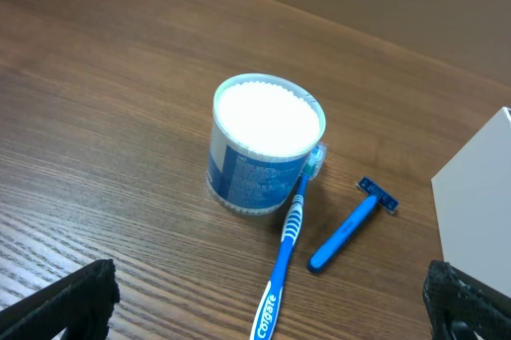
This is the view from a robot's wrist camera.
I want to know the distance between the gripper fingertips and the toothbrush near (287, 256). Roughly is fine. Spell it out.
Fifteen centimetres
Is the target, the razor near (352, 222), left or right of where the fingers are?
Right
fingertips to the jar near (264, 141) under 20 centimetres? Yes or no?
Yes
